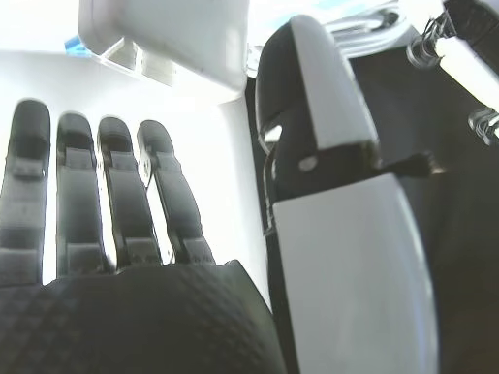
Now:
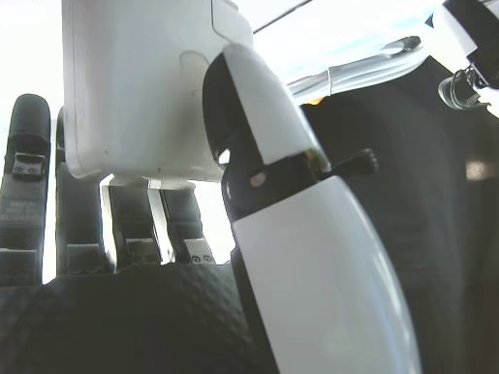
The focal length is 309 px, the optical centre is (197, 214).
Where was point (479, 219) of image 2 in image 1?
[434, 210]
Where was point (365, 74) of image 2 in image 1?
[346, 43]
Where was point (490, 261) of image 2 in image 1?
[439, 249]
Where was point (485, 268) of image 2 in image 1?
[434, 256]
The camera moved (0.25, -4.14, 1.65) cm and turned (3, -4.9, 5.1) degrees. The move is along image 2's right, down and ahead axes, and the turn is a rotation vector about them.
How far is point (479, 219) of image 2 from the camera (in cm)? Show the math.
In image 1: (434, 210)
Lens distortion: too large to triangulate
Estimated depth ≈ 71.1 cm
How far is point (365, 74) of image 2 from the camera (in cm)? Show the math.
In image 1: (346, 43)
Lens distortion: too large to triangulate
Estimated depth ≈ 30.7 cm
